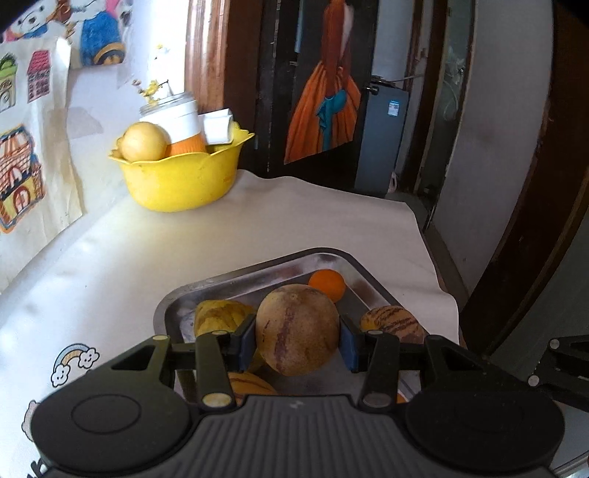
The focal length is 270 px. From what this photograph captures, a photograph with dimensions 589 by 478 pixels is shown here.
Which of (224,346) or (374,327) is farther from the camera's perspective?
(374,327)

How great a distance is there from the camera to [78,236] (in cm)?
29.4

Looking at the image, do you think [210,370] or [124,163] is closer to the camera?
[210,370]

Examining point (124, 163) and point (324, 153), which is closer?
point (124, 163)

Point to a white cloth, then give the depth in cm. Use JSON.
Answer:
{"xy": [258, 221], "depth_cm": 36.3}

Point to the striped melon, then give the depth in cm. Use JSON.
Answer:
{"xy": [297, 329], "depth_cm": 12.6}

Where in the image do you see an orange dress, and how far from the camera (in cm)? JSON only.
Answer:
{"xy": [307, 121], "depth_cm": 80.2}

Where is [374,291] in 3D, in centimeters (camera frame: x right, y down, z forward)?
(7.3, 3.4, 24.9)

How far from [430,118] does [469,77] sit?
834 mm

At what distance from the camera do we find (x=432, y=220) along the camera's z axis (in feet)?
5.076

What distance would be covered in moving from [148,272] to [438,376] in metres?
0.283

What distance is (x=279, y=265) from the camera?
0.889 ft

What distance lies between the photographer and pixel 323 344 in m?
0.128

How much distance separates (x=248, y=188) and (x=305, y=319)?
1.158ft

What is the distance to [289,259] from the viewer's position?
0.909 feet

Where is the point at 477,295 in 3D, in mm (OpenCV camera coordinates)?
(669, 147, 842)

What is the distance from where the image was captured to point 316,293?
141mm

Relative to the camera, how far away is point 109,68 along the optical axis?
10.20 inches

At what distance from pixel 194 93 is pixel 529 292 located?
0.941 m

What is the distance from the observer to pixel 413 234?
1.231 feet
